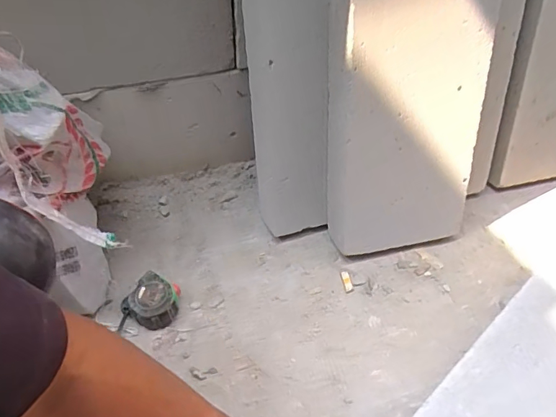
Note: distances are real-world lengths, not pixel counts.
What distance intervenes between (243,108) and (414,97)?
1.081 feet

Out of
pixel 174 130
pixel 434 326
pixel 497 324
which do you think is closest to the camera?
pixel 497 324

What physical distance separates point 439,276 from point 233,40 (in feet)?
1.655

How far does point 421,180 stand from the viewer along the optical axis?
70.0cm

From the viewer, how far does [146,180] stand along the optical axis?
0.890 m

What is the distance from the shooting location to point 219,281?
0.742 meters

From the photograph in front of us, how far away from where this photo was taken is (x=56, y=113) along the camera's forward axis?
0.544m

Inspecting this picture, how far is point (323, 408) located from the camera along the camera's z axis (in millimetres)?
587

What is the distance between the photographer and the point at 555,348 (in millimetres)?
565

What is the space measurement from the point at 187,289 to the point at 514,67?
63.2 centimetres

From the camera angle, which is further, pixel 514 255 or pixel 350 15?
pixel 514 255

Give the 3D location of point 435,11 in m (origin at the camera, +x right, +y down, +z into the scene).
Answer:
(0.197, -0.248, 0.591)

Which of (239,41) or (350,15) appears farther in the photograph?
(239,41)

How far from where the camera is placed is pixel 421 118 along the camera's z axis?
65.1cm

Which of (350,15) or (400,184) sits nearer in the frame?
(350,15)

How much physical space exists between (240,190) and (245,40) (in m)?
0.288

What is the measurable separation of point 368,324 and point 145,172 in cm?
50.2

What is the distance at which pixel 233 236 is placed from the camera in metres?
0.811

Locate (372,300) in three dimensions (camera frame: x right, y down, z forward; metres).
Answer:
(0.143, 0.141, 0.710)

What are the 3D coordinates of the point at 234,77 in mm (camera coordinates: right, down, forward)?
(-77, -230, 803)

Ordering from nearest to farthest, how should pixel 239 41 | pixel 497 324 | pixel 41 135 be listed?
1. pixel 41 135
2. pixel 497 324
3. pixel 239 41

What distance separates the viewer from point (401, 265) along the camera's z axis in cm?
75.7

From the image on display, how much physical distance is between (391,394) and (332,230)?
0.888 feet
